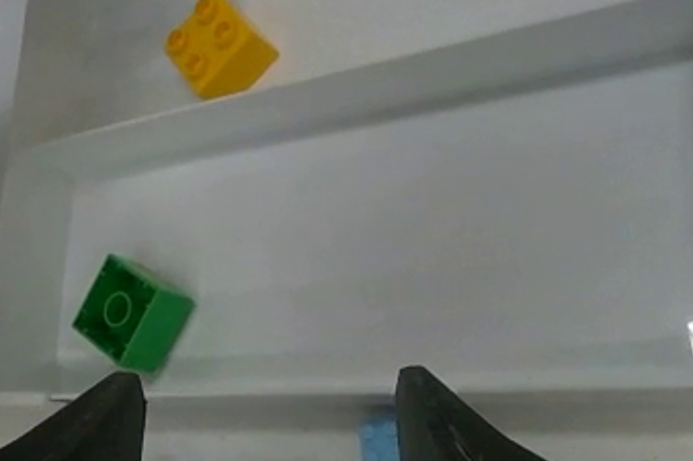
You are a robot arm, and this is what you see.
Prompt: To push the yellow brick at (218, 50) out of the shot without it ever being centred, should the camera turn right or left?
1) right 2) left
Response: 1

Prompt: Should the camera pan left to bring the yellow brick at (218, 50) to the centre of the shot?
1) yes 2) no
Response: 1

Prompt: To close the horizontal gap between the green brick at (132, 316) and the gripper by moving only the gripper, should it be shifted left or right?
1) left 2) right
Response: 1

